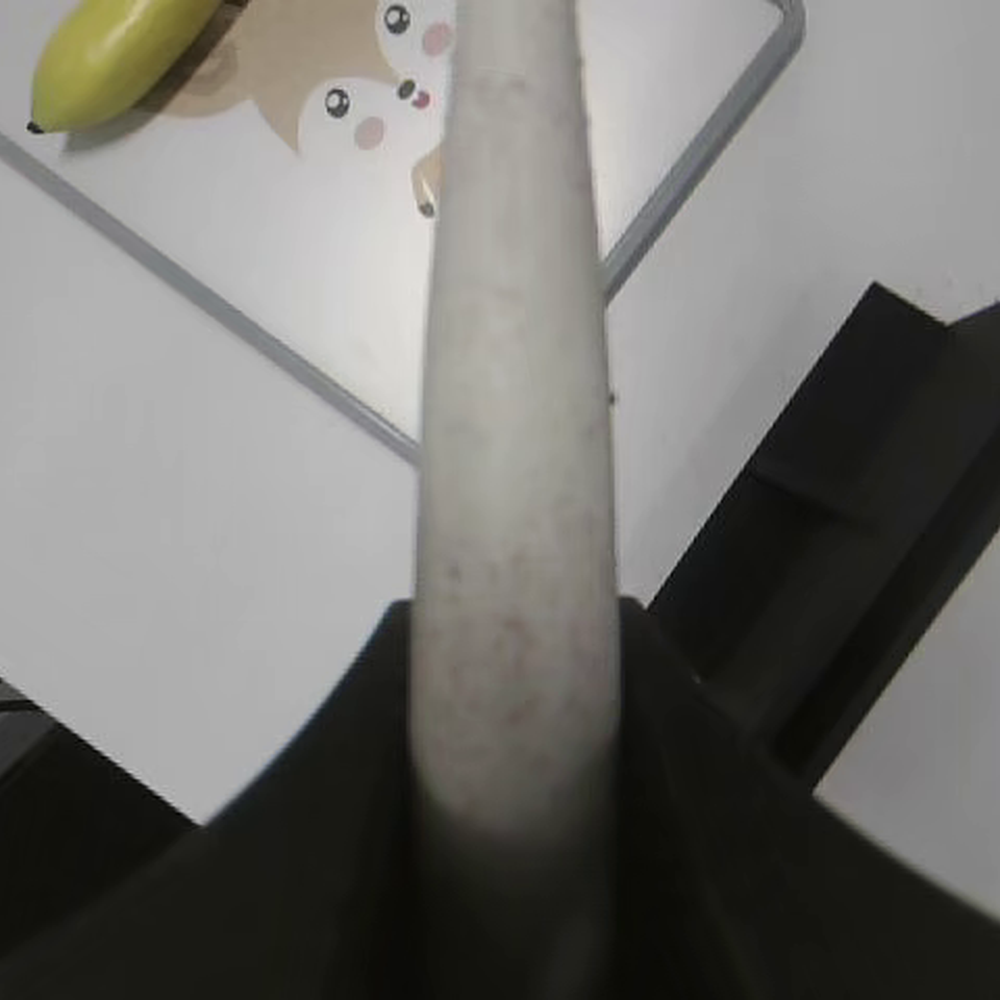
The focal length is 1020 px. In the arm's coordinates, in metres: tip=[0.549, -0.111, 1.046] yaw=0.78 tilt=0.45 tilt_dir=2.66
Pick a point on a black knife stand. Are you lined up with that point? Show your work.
Black knife stand: pixel (901, 480)
Going straight down, the gripper lands at: (518, 675)
Offset right in the picture ≈ 0.083 m
Offset up in the picture ≈ 0.020 m
Picture right, in the arm's axes = (cos(yaw), sin(yaw)) = (cos(0.78), sin(0.78)) = (0.711, 0.703)
Picture up, in the arm's axes = (-sin(yaw), cos(yaw)) = (-0.703, 0.711)
Move = offset right · picture right + offset up · picture up = 0.083 · (0.711, 0.703) + 0.020 · (-0.703, 0.711) = (0.045, 0.073) m
New position = tip + move = (0.549, -0.111) + (0.045, 0.073) = (0.594, -0.038) m
Distance to move = √(0.045² + 0.073²) = 0.086 m
Lined up (within 0.02 m)? 0.086 ≥ 0.02, so no
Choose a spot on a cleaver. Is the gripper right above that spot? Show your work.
Cleaver: pixel (509, 376)
Going straight down, the gripper lands at: (518, 675)
Offset right in the picture ≈ 0.004 m
Offset up in the picture ≈ 0.033 m
Picture right, in the arm's axes = (cos(yaw), sin(yaw)) = (cos(0.78), sin(0.78)) = (0.711, 0.703)
Picture up, in the arm's axes = (-sin(yaw), cos(yaw)) = (-0.703, 0.711)
Move = offset right · picture right + offset up · picture up = 0.004 · (0.711, 0.703) + 0.033 · (-0.703, 0.711) = (-0.020, 0.026) m
New position = tip + move = (0.549, -0.111) + (-0.020, 0.026) = (0.529, -0.085) m
Distance to move = √((-0.020)² + 0.026²) = 0.033 m
Lined up (within 0.02 m)? 0.033 ≥ 0.02, so no
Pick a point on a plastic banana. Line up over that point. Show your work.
Plastic banana: pixel (115, 55)
Going straight down, the gripper lands at: (518, 675)
Offset right in the picture ≈ -0.175 m
Offset up in the picture ≈ 0.172 m
Picture right, in the arm's axes = (cos(yaw), sin(yaw)) = (cos(0.78), sin(0.78)) = (0.711, 0.703)
Picture up, in the arm's axes = (-sin(yaw), cos(yaw)) = (-0.703, 0.711)
Move = offset right · picture right + offset up · picture up = -0.175 · (0.711, 0.703) + 0.172 · (-0.703, 0.711) = (-0.245, -0.001) m
New position = tip + move = (0.549, -0.111) + (-0.245, -0.001) = (0.304, -0.112) m
Distance to move = √((-0.245)² + (-0.001)²) = 0.245 m
Already lined up (within 0.02 m)? 0.245 ≥ 0.02, so no
